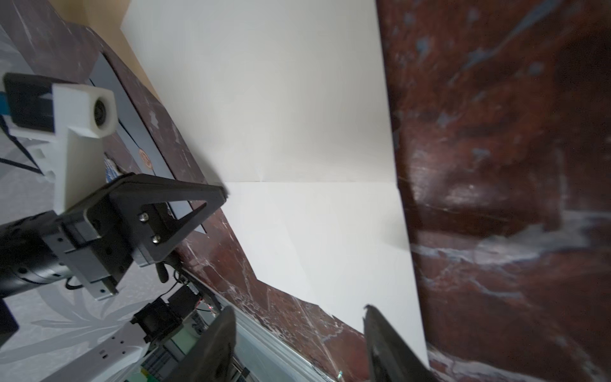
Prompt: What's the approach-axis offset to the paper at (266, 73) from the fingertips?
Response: 0.063 m

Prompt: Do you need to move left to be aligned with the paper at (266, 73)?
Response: yes

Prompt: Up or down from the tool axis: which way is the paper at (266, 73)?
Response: up

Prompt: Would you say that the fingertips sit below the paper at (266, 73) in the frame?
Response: yes

